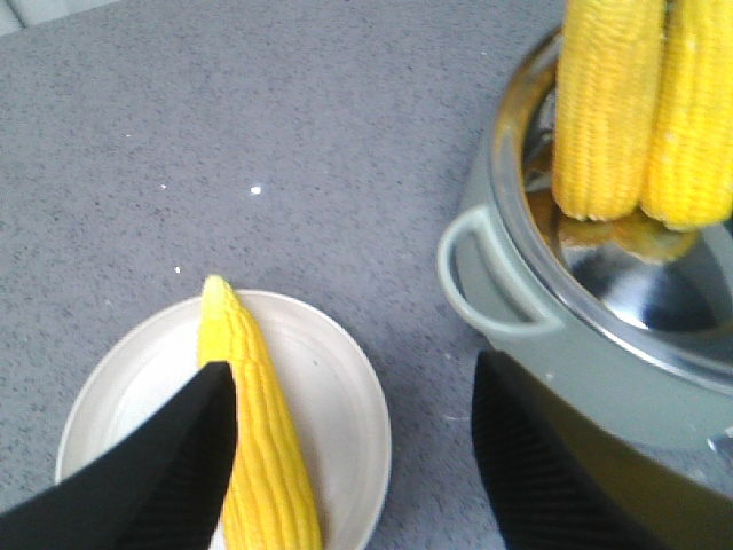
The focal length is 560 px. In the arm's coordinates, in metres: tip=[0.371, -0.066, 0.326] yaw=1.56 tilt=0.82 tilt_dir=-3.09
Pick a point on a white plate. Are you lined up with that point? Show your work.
White plate: at (332, 389)
Going straight down, the gripper lands at: (372, 471)
Gap right in the image ≈ -0.026 m
Gap up in the image ≈ 0.050 m
Image right, in the arm's axes = (cos(yaw), sin(yaw)) = (cos(1.56), sin(1.56)) = (0.011, 1.000)
Image up, in the arm's axes = (-sin(yaw), cos(yaw)) = (-1.000, 0.011)
Move = gap right × image right + gap up × image up = -0.026 × (0.011, 1.000) + 0.050 × (-1.000, 0.011) = (-0.050, -0.025) m
Target = tip + move = (0.371, -0.066) + (-0.050, -0.025) = (0.321, -0.091) m
Distance to move = √((-0.050)² + (-0.025)²) = 0.056 m
Lined up (within 0.02 m)? 0.056 ≥ 0.02, so no
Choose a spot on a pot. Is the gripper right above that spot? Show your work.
Pot: at (622, 327)
Going straight down, the gripper lands at: (372, 471)
Gap right in the image ≈ 0.110 m
Gap up in the image ≈ 0.051 m
Image right, in the arm's axes = (cos(yaw), sin(yaw)) = (cos(1.56), sin(1.56)) = (0.011, 1.000)
Image up, in the arm's axes = (-sin(yaw), cos(yaw)) = (-1.000, 0.011)
Move = gap right × image right + gap up × image up = 0.110 × (0.011, 1.000) + 0.051 × (-1.000, 0.011) = (-0.050, 0.111) m
Target = tip + move = (0.371, -0.066) + (-0.050, 0.111) = (0.321, 0.045) m
Distance to move = √((-0.050)² + 0.111²) = 0.122 m
Lined up (within 0.02 m)? 0.122 ≥ 0.02, so no
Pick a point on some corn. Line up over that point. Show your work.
Corn: at (609, 65)
Going straight down, the gripper lands at: (372, 471)
Gap right in the image ≈ 0.120 m
Gap up in the image ≈ 0.177 m
Image right, in the arm's axes = (cos(yaw), sin(yaw)) = (cos(1.56), sin(1.56)) = (0.011, 1.000)
Image up, in the arm's axes = (-sin(yaw), cos(yaw)) = (-1.000, 0.011)
Move = gap right × image right + gap up × image up = 0.120 × (0.011, 1.000) + 0.177 × (-1.000, 0.011) = (-0.176, 0.122) m
Target = tip + move = (0.371, -0.066) + (-0.176, 0.122) = (0.195, 0.056) m
Distance to move = √((-0.176)² + 0.122²) = 0.214 m
Lined up before moving (within 0.02 m)? 0.214 ≥ 0.02, so no
